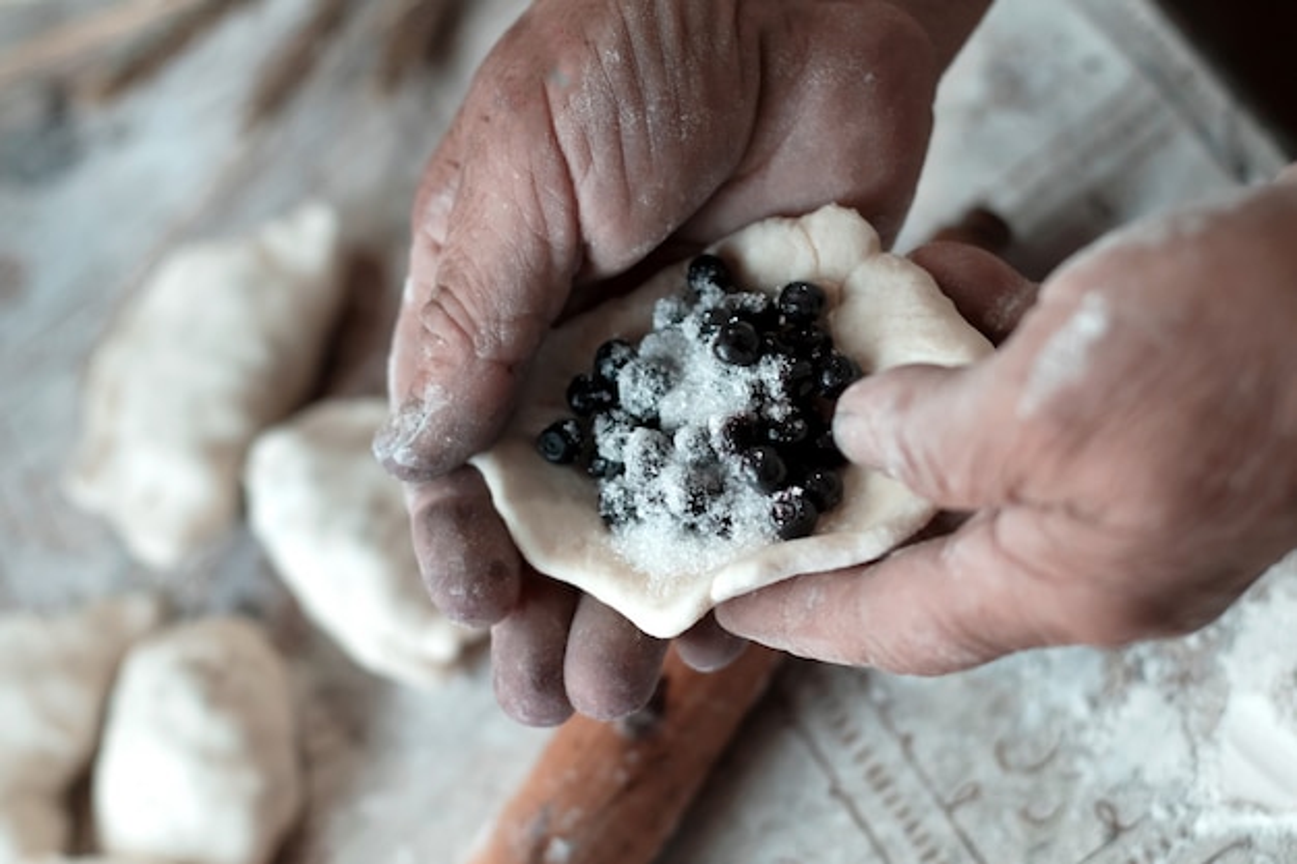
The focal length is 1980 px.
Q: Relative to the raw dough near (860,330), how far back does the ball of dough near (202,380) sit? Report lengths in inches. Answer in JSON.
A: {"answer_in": 6.9}
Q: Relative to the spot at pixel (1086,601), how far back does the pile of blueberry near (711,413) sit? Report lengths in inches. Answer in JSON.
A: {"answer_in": 2.5}
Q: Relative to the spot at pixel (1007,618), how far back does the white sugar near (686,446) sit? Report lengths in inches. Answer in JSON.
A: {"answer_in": 1.9}
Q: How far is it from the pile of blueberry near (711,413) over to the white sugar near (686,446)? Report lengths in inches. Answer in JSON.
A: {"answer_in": 0.3}
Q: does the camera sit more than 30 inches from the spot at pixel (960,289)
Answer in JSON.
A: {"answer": false}
